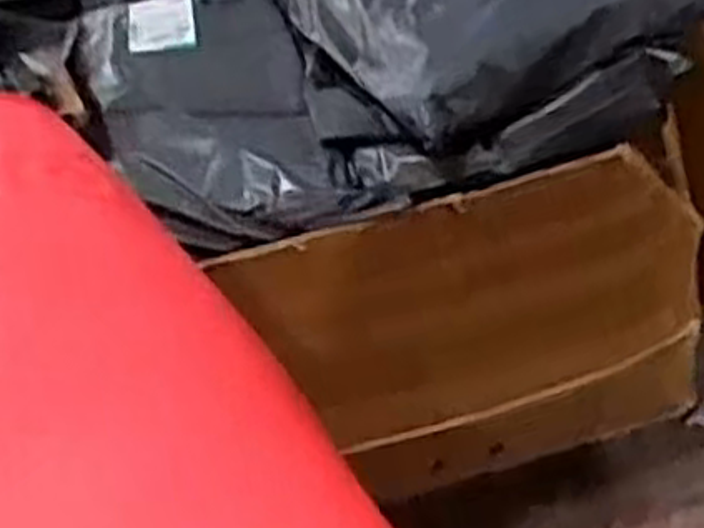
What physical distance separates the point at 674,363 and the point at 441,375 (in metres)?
0.291

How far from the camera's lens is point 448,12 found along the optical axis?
1.182 metres

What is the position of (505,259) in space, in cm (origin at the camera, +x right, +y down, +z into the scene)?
(15.1, -0.5, 118.7)

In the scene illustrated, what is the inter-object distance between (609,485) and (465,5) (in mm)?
730

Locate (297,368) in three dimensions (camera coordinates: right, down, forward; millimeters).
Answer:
(-56, 106, 1198)

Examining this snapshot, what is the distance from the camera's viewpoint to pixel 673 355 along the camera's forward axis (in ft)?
4.446

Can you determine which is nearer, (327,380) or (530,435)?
(327,380)

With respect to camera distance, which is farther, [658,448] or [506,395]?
[658,448]

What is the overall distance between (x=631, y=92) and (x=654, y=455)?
0.676 metres

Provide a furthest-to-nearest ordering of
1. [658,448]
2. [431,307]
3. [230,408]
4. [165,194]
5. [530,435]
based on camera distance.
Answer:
1. [658,448]
2. [530,435]
3. [431,307]
4. [165,194]
5. [230,408]

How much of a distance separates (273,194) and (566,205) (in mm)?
292

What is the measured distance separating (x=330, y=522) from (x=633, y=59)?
658 millimetres

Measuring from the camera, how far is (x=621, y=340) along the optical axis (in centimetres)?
131.0

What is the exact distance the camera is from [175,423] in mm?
682

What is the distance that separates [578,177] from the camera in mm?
1166

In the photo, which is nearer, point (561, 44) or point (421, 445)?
point (561, 44)

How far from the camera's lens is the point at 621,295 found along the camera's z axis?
50.12 inches

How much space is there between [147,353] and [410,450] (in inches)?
25.01

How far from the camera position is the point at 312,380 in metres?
1.218

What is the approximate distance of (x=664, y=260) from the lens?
1.279 m

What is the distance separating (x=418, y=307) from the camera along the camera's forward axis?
3.930ft

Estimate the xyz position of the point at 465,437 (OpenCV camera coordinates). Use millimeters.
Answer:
(124, 190, 1307)

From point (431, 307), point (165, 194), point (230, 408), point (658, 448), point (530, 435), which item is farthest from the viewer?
point (658, 448)
